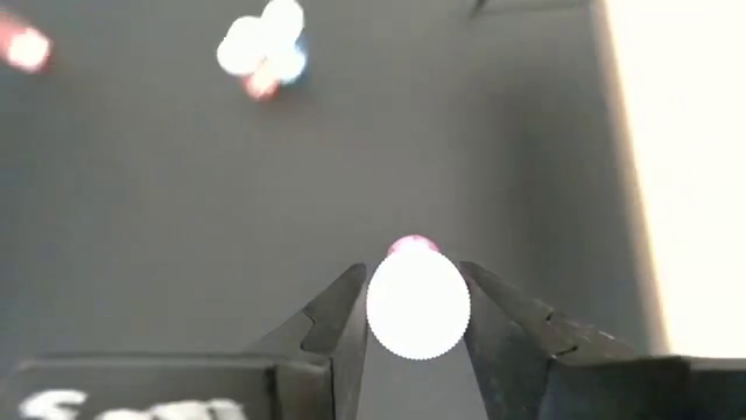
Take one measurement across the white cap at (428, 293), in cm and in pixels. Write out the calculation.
Real span ≈ 2.7 cm
Edges: (380, 342), (455, 267)
Span in pixels = √((455 - 380)² + (342 - 267)²) = 106 px
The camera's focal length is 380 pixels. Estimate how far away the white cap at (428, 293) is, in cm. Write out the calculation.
Distance = focal length · real span / span in pixels = 380 · 2.7 / 106 = 9.7 cm
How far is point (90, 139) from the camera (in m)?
0.30
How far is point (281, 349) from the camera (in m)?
0.06
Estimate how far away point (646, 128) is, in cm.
17.1
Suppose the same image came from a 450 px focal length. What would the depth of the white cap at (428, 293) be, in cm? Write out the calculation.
Distance = focal length · real span / span in pixels = 450 · 2.7 / 106 = 11.5 cm
